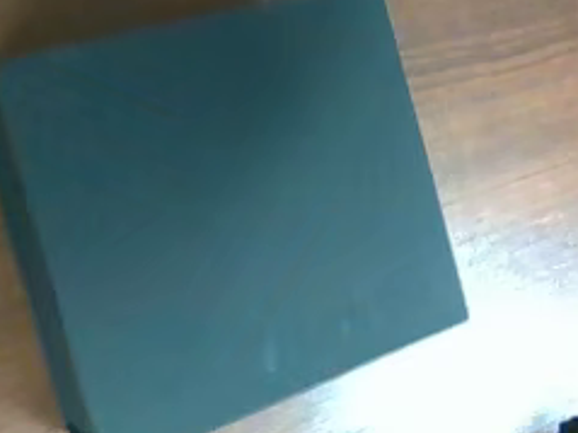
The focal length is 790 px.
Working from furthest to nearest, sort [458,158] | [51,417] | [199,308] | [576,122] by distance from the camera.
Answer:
[576,122] → [458,158] → [51,417] → [199,308]

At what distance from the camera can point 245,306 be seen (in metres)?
0.361

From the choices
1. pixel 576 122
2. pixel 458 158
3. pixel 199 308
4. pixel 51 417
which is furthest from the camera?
pixel 576 122

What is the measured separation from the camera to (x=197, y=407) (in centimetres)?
34.9

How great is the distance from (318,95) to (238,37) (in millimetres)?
49

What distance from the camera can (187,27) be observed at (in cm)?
35.4

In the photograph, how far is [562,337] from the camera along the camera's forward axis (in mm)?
566

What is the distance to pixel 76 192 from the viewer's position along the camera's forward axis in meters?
0.326

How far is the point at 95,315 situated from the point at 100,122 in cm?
8.3

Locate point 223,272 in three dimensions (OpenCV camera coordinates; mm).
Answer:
(-31, 25, 357)

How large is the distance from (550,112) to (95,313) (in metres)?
0.373

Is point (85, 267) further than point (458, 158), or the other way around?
point (458, 158)

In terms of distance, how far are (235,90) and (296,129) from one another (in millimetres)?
35

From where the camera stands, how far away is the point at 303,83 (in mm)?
380

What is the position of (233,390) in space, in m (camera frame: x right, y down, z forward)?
(-0.026, 0.078, 0.357)

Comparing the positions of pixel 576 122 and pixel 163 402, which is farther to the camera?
pixel 576 122

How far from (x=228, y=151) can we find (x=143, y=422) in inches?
4.95

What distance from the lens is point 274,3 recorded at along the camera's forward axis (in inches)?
14.85

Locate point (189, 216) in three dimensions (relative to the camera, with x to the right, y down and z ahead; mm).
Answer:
(-45, 0, 350)

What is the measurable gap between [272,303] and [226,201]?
52mm

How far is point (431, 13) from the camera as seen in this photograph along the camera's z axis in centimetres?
52.4

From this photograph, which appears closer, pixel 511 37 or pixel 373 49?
pixel 373 49

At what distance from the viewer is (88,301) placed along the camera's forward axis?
1.072 feet
